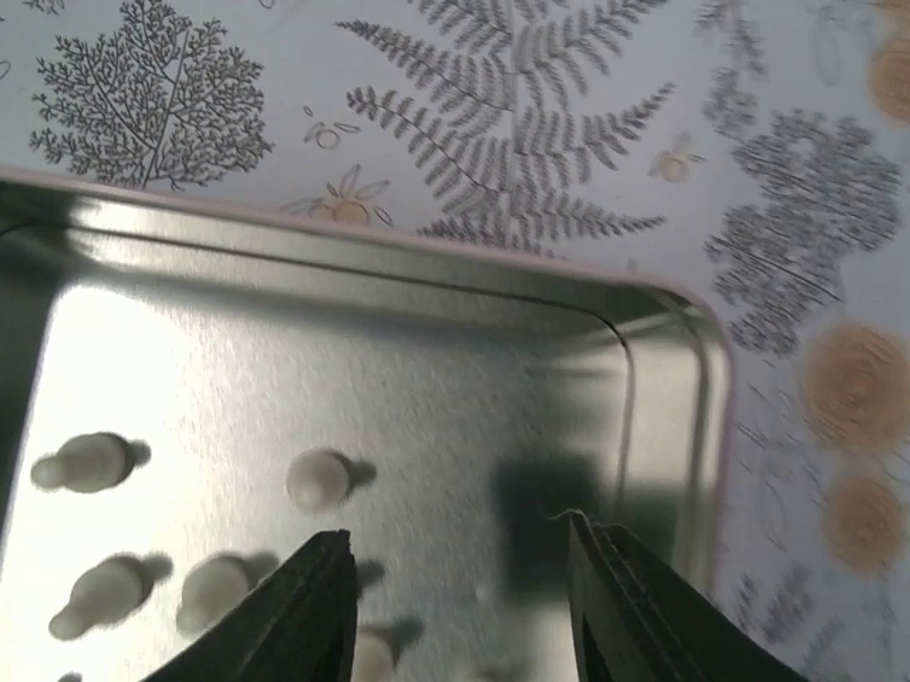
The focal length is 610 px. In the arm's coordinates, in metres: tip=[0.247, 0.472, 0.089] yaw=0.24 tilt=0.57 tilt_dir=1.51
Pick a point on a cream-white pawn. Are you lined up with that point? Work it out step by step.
Cream-white pawn: at (111, 588)
Going straight down, the gripper lands at: (429, 497)
Gap right in the picture ≈ -0.078 m
Gap up in the picture ≈ -0.019 m
Picture right, in the arm's axes = (cos(yaw), sin(yaw)) = (cos(0.24), sin(0.24)) = (0.971, 0.238)
Picture up, in the arm's axes = (-sin(yaw), cos(yaw)) = (-0.238, 0.971)
Move = gap right × picture right + gap up × picture up = -0.078 × (0.971, 0.238) + (-0.019) × (-0.238, 0.971) = (-0.071, -0.037) m
Goal = tip + move = (0.247, 0.472) + (-0.071, -0.037) = (0.176, 0.435) m
Distance to move = √((-0.071)² + (-0.037)²) = 0.080 m
Lined up (within 0.02 m)? 0.080 ≥ 0.02, so no
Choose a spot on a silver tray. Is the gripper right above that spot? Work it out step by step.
Silver tray: at (236, 334)
Going straight down, the gripper lands at: (429, 497)
Gap right in the picture ≈ -0.052 m
Gap up in the picture ≈ 0.045 m
Picture right, in the arm's axes = (cos(yaw), sin(yaw)) = (cos(0.24), sin(0.24)) = (0.971, 0.238)
Picture up, in the arm's axes = (-sin(yaw), cos(yaw)) = (-0.238, 0.971)
Move = gap right × picture right + gap up × picture up = -0.052 × (0.971, 0.238) + 0.045 × (-0.238, 0.971) = (-0.061, 0.031) m
Goal = tip + move = (0.247, 0.472) + (-0.061, 0.031) = (0.186, 0.503) m
Distance to move = √((-0.061)² + 0.031²) = 0.068 m
Lined up (within 0.02 m)? 0.068 ≥ 0.02, so no
